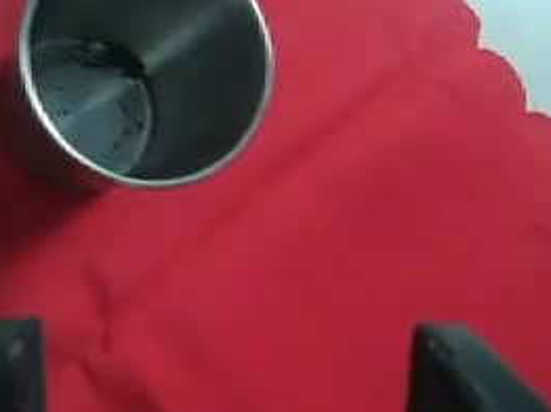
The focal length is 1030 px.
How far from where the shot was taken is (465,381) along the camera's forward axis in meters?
0.10

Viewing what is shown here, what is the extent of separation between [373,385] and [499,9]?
0.17 m

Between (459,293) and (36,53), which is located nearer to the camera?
(36,53)

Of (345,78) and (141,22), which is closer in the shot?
(141,22)

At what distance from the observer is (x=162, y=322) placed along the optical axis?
1.190 ft

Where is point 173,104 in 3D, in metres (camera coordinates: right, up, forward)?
(-0.035, 0.035, 0.354)

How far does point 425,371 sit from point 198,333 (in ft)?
0.85

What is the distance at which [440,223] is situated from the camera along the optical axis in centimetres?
42.0

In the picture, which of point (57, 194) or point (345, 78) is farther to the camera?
point (345, 78)

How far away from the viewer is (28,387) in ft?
0.36

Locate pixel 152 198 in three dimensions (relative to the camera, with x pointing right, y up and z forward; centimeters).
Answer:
(-4.4, 0.3, 36.8)

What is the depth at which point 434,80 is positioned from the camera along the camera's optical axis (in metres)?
0.43

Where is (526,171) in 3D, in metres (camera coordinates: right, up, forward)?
(0.105, 0.015, 0.442)

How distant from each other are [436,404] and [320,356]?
281 mm

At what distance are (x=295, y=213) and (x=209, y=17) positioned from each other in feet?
0.33

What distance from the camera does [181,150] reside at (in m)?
0.33

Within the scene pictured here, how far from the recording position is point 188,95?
34.2 centimetres

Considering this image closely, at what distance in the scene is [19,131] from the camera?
323 mm

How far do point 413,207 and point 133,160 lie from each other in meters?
0.12

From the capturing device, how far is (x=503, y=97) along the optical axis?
1.449 feet

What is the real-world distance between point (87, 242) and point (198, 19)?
0.09 m
